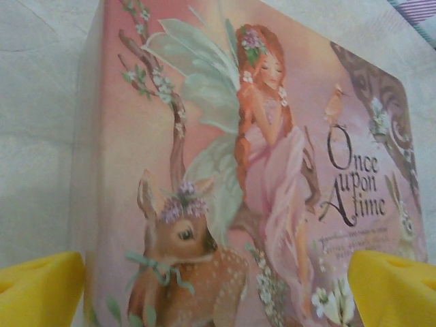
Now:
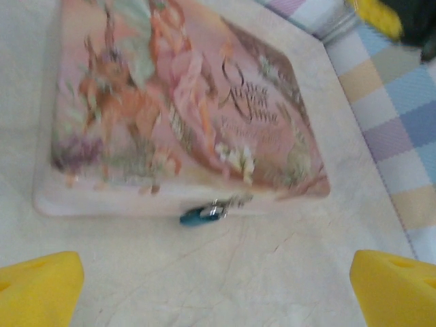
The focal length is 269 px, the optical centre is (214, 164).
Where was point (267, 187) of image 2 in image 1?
hidden
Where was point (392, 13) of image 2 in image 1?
out of view
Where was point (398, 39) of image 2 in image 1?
out of view
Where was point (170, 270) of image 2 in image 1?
hidden
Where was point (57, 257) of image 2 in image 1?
on the gripper
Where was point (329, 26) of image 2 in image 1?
out of view
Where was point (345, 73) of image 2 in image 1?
out of view
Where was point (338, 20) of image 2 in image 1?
out of view
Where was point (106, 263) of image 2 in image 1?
hidden
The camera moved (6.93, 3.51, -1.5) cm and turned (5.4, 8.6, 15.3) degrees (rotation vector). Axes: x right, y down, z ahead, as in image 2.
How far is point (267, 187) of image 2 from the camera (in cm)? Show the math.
Same point in image 1: hidden, so can't triangulate
Estimated depth ~ 20.4 cm
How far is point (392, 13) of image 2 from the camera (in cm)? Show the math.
Same point in image 1: out of view, so can't triangulate
Estimated depth ~ 21.8 cm
